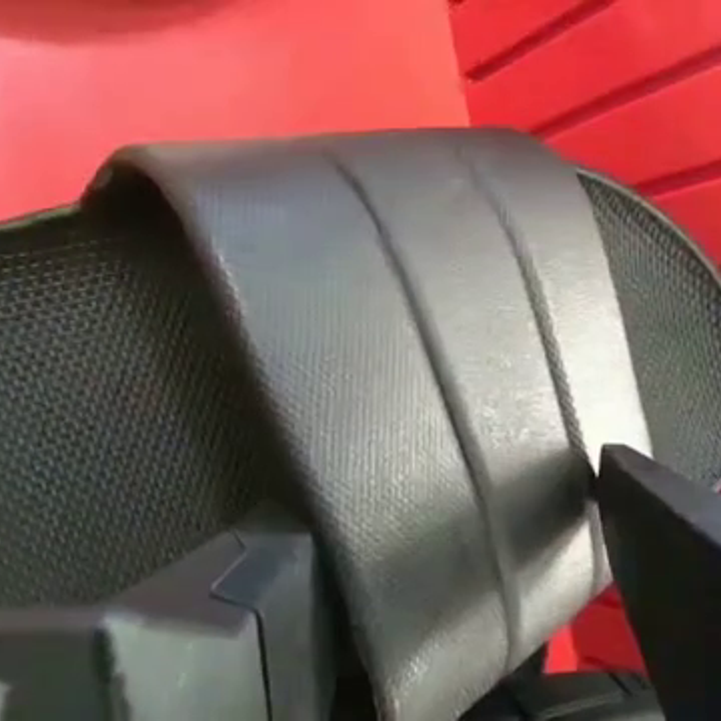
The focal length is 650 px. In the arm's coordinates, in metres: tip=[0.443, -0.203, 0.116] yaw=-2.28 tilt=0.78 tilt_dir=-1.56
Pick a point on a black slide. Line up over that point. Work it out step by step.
Black slide: at (375, 401)
Going straight down, the gripper lands at: (493, 473)
Error right in the picture ≈ -0.024 m
Error up in the picture ≈ 0.011 m
Picture right, in the arm's axes = (cos(yaw), sin(yaw)) = (cos(-2.28), sin(-2.28)) = (-0.651, -0.759)
Picture up, in the arm's axes = (-sin(yaw), cos(yaw)) = (0.759, -0.651)
Move = error right × picture right + error up × picture up = -0.024 × (-0.651, -0.759) + 0.011 × (0.759, -0.651) = (0.024, 0.011) m
Target = tip + move = (0.443, -0.203) + (0.024, 0.011) = (0.467, -0.192) m
Length of the move = √(0.024² + 0.011²) = 0.026 m
Lined up already (within 0.02 m)? 0.026 ≥ 0.02, so no
